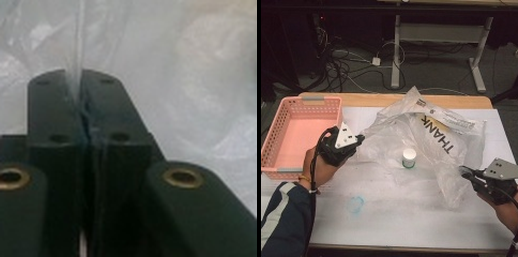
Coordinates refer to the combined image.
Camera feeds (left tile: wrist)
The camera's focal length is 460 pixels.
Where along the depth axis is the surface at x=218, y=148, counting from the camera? Estimated at 23.2 cm.
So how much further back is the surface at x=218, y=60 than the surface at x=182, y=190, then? Looks like 18.9 cm.
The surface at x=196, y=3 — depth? It's roughly 29.3 cm from the lens.
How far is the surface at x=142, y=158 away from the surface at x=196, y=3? Roughly 22.4 cm.
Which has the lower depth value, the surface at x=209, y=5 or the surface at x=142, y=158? The surface at x=142, y=158 is closer.
